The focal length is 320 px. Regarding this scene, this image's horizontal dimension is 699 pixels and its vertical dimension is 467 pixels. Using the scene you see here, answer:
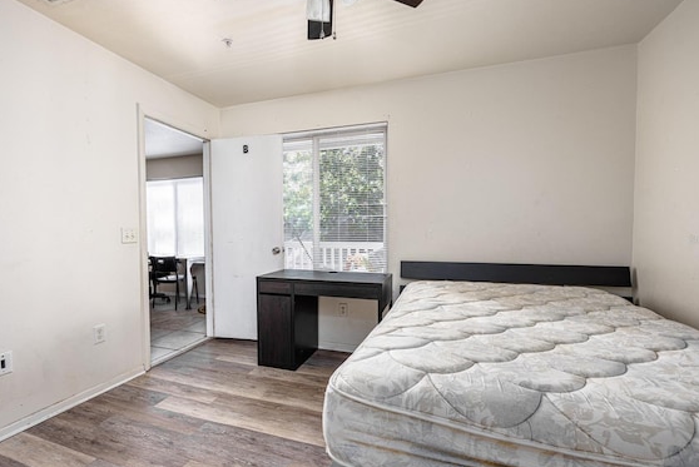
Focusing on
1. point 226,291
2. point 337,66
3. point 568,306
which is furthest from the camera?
point 226,291

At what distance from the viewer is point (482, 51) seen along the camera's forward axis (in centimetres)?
238

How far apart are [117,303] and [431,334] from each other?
228cm

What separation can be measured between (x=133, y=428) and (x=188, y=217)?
4.09 m

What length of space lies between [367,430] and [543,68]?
282 centimetres

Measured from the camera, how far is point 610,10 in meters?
1.97

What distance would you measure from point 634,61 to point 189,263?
538cm

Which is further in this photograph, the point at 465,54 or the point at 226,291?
the point at 226,291

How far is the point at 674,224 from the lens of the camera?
6.40ft

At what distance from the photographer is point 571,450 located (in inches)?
26.7

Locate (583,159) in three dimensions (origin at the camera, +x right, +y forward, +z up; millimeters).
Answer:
(1711, 2442, 541)

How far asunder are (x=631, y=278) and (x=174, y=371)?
137 inches

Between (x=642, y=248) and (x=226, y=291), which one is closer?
(x=642, y=248)

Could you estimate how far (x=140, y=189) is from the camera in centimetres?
241

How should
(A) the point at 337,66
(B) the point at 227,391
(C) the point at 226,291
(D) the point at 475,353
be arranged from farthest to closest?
(C) the point at 226,291
(A) the point at 337,66
(B) the point at 227,391
(D) the point at 475,353

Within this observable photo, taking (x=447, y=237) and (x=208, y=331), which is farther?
(x=208, y=331)

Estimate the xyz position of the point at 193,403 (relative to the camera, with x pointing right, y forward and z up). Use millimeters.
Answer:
(-1007, 1961, -1095)

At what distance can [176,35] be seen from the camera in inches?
81.0

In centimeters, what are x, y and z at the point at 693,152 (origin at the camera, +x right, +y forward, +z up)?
(185, 183, 44)

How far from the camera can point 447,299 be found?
1.84 m

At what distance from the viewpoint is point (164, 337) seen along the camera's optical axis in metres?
3.18

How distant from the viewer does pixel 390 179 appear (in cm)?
283

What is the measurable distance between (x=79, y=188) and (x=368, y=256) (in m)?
2.24
